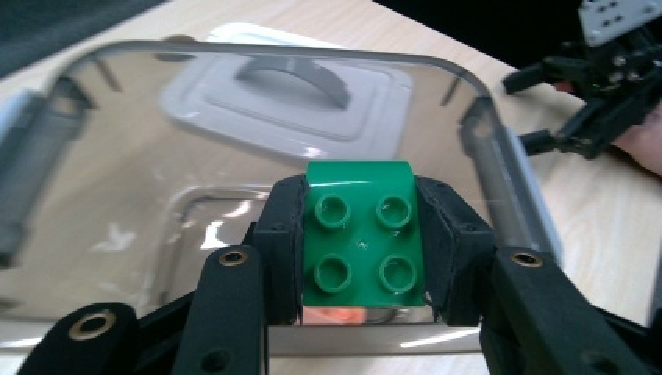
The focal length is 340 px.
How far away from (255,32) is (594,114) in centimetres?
36.1

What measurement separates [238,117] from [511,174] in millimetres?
250

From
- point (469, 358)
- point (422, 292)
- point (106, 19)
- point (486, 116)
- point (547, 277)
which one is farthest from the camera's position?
point (106, 19)

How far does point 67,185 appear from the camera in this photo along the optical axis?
17.6 centimetres

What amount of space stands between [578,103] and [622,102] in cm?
13.0

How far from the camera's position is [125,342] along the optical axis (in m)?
0.056

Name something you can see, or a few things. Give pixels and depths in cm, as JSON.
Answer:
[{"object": "green brick", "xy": [359, 235], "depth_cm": 9.9}]

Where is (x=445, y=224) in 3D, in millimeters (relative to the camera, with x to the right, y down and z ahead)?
(27, 9, 81)

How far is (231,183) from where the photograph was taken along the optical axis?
0.301 metres

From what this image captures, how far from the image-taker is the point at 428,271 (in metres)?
0.090

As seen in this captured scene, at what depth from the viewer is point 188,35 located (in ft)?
1.347

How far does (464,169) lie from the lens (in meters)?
0.211

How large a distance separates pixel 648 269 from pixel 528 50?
14.23 inches

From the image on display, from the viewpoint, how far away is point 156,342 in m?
0.065

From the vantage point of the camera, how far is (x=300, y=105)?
1.143ft

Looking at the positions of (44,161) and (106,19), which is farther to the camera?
(106,19)

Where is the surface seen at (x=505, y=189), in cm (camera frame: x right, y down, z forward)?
(8.7, 0.1, 16.9)

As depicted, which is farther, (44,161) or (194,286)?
(194,286)
